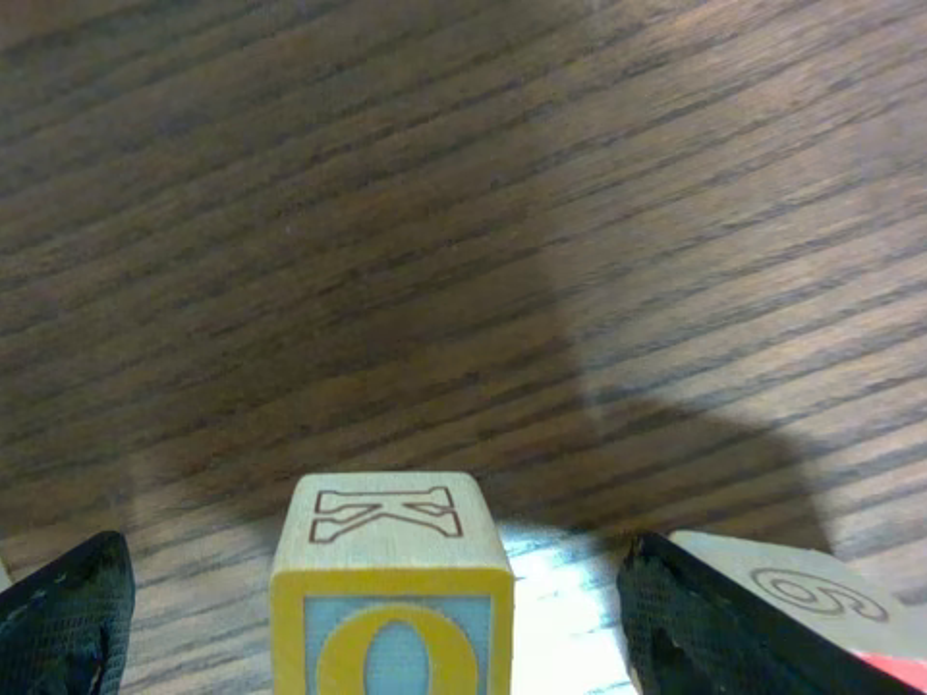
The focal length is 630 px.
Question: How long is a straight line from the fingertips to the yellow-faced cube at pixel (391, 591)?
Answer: around 0.024 meters

